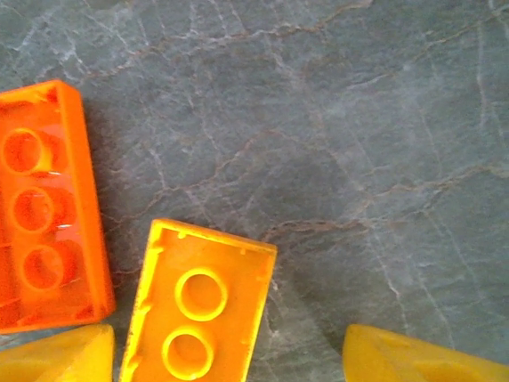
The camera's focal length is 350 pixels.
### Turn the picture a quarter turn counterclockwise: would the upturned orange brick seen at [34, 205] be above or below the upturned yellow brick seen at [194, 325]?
below

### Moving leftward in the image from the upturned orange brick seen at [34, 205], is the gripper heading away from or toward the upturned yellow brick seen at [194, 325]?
away from

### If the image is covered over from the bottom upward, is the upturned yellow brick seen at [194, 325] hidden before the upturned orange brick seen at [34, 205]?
yes

